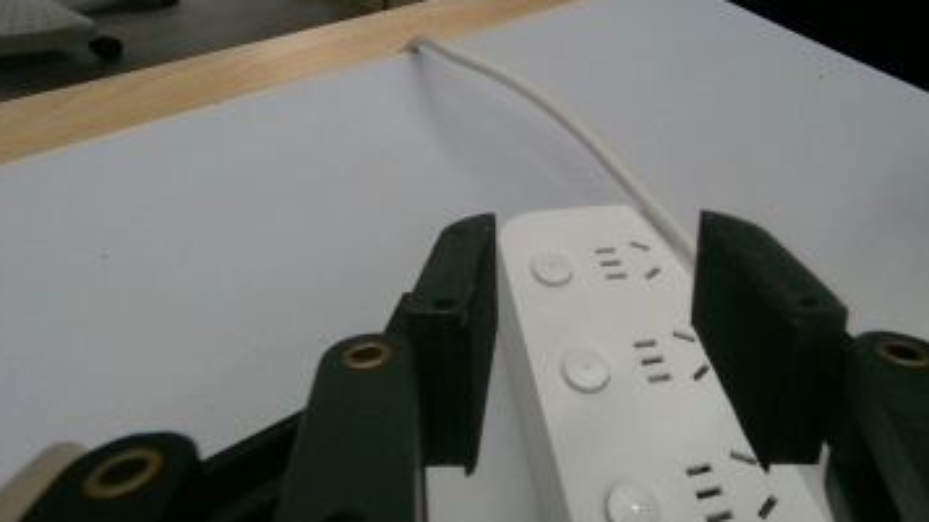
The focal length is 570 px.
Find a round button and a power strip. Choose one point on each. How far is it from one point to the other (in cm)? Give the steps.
Round button: at (632, 499), depth ≈ 14.6 cm
Power strip: at (643, 463), depth ≈ 15.4 cm
Gap in the image plane ≈ 0.7 cm
Depth gap = 15.4 - 14.6 = 0.8 cm
Distance = √(gap in the image plane² + depth gap²) = √(0.7² + 0.8²) = 1.1 cm
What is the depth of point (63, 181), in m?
0.251
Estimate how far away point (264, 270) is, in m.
0.226
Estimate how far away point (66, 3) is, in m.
1.491
